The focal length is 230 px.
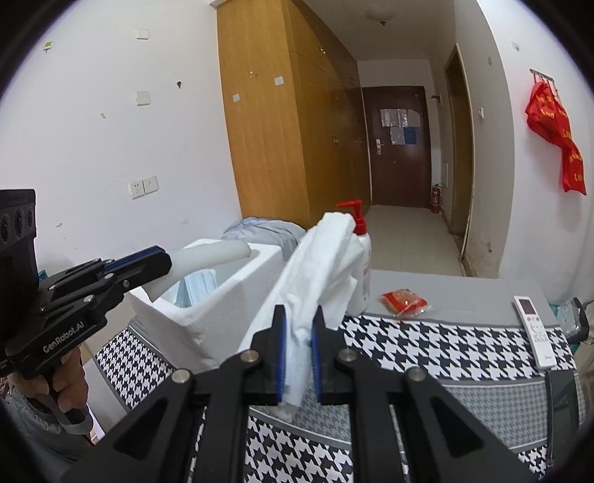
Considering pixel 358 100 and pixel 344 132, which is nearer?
pixel 344 132

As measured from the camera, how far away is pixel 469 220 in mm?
1582

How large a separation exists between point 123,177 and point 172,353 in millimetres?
1078

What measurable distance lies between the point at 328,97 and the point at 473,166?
138.5 centimetres

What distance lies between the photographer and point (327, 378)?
0.231ft

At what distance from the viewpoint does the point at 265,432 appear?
8.31 inches

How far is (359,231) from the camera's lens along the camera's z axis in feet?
1.118

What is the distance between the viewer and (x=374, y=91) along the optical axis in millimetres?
2814

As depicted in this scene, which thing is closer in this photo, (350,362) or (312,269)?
(350,362)

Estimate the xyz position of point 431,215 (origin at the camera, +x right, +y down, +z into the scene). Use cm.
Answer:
(202.5, -56.4, 296.4)

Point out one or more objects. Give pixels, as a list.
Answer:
- remote (535,331)

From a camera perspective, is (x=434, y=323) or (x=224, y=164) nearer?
(x=434, y=323)

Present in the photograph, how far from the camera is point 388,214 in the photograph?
3.151 m

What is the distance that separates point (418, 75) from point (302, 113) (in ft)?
9.402

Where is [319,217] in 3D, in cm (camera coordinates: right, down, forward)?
(16.4, -26.0, 166.5)

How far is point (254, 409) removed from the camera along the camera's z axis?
0.801 ft

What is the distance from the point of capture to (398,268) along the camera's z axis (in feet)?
6.101

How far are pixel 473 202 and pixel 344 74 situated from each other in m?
2.057
